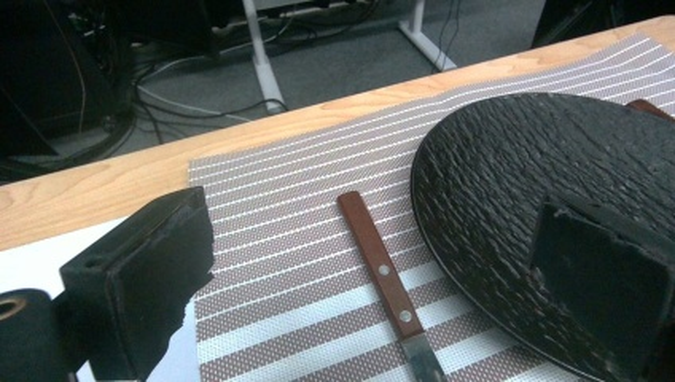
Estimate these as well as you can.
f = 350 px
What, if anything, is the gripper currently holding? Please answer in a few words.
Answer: Nothing; the gripper is empty.
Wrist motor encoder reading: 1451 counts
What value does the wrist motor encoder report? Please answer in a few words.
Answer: 1451 counts
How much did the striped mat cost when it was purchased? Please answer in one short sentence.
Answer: The purchase price of the mat cannot be determined from the photo.
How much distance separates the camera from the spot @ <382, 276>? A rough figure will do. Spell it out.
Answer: nineteen centimetres
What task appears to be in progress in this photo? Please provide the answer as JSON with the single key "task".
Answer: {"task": "arranging or clearing a place setting"}
